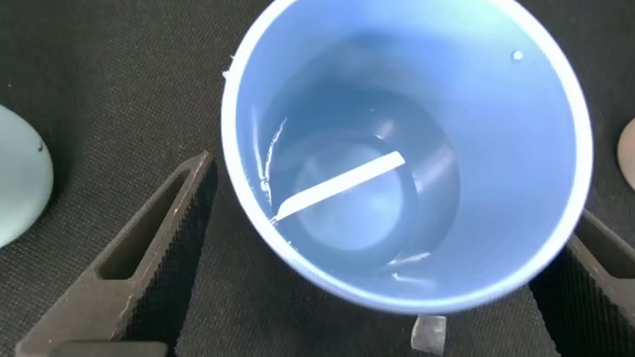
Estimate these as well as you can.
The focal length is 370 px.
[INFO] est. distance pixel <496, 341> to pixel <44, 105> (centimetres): 23.1
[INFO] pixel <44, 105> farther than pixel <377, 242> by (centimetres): 3.3
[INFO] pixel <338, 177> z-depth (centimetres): 14.2
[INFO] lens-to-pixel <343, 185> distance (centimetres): 14.1
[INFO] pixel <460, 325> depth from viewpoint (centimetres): 15.9
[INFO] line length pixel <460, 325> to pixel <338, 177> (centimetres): 8.6
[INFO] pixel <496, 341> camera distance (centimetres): 15.8
